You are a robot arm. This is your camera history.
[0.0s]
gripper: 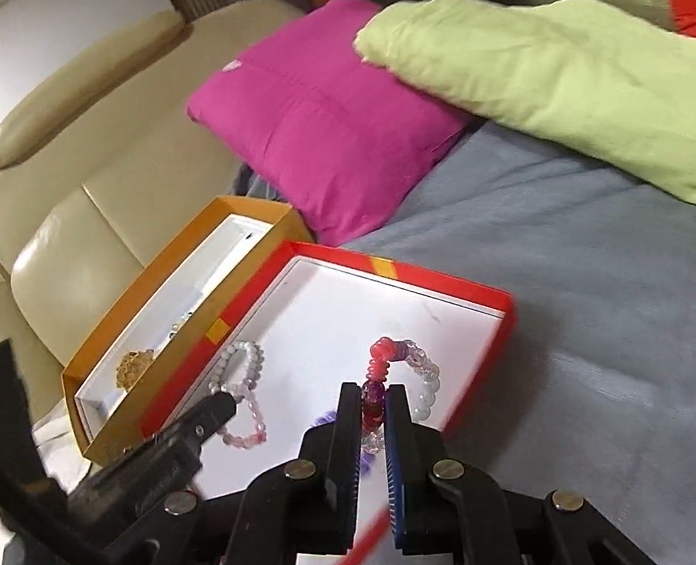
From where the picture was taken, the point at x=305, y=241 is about 43 cm away.
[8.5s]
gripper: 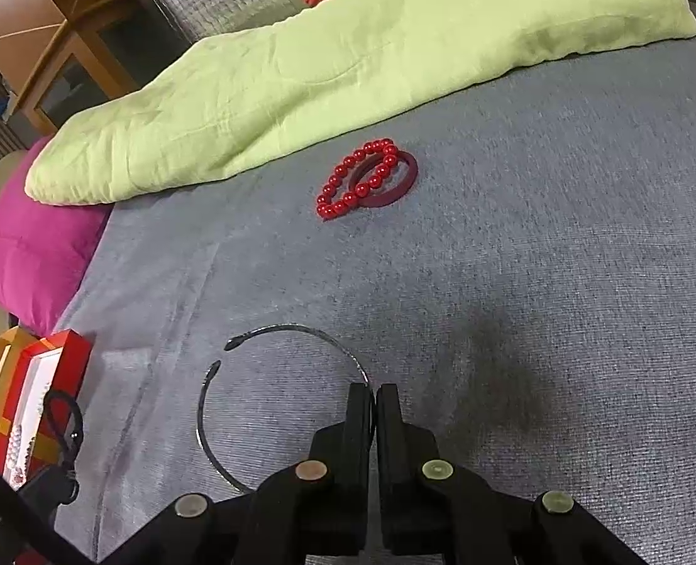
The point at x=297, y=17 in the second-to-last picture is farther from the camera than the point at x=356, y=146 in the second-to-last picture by 39 cm.
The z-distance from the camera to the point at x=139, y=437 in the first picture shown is 33 cm.
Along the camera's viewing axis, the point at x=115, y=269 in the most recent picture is 43 cm out.
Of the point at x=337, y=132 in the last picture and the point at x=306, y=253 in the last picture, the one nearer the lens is the point at x=306, y=253 in the last picture.
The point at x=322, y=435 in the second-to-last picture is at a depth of 9 cm.
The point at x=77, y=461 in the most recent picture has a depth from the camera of 24 cm.
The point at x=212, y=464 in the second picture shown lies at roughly 18 cm from the camera.
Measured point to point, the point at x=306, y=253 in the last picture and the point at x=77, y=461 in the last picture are 27 cm apart.
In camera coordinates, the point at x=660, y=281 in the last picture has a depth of 12 cm.
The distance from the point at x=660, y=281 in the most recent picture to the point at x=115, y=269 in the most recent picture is 52 cm.
